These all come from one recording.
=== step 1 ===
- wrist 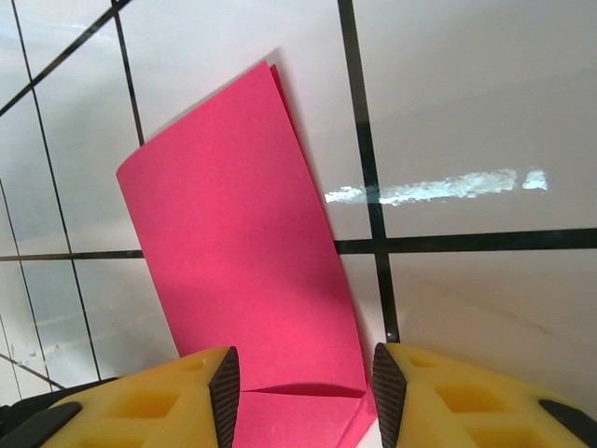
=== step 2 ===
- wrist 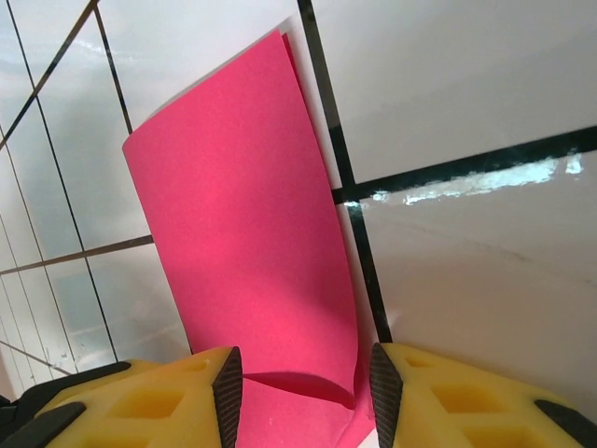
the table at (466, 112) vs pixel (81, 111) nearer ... The table at (466, 112).
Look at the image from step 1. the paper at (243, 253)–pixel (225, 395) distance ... 54 mm.
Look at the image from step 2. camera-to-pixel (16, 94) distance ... 241 mm.
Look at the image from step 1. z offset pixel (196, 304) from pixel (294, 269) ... 35 mm.
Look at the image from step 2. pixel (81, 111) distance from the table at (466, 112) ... 181 mm.
